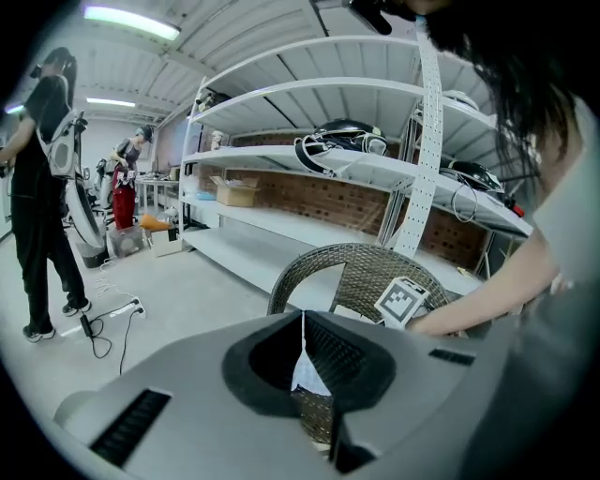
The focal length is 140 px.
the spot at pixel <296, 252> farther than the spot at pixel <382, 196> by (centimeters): 40.8
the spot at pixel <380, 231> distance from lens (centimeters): 107.0
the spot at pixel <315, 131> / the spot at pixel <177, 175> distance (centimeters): 291.7
